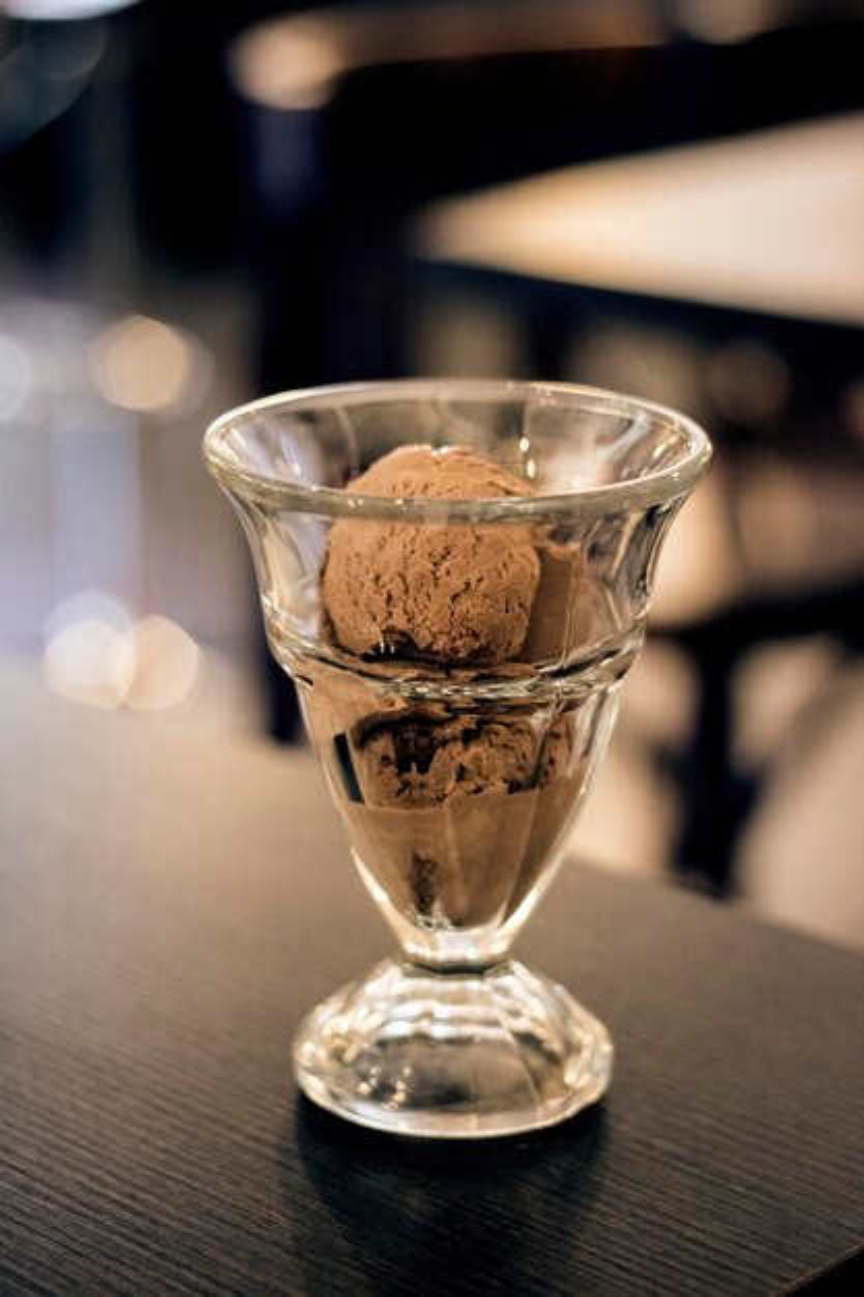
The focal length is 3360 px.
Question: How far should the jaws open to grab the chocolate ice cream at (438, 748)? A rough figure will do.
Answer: The real width of the chocolate ice cream at (438, 748) is roughly 5 centimeters.

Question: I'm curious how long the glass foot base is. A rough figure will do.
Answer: Measured end to end, the glass foot base is approximately 6 centimeters.

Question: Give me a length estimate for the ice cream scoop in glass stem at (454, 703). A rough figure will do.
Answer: End to end, the ice cream scoop in glass stem at (454, 703) spans about 15 centimeters.

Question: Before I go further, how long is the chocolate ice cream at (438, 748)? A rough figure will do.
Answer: Physically, the chocolate ice cream at (438, 748) is about 9 centimeters in length.

